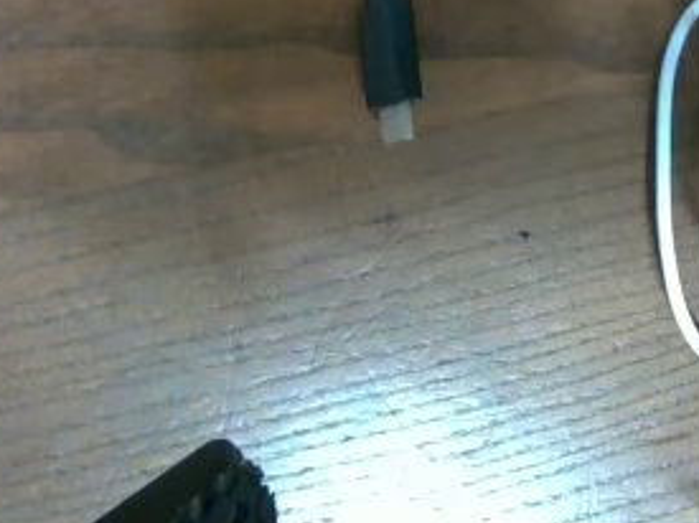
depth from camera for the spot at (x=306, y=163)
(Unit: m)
0.164 m.
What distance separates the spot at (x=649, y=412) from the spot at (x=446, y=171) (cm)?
6.8 cm.
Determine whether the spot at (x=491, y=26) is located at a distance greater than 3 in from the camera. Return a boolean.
True
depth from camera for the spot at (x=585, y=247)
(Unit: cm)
16.5 cm.
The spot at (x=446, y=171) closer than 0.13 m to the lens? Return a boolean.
False
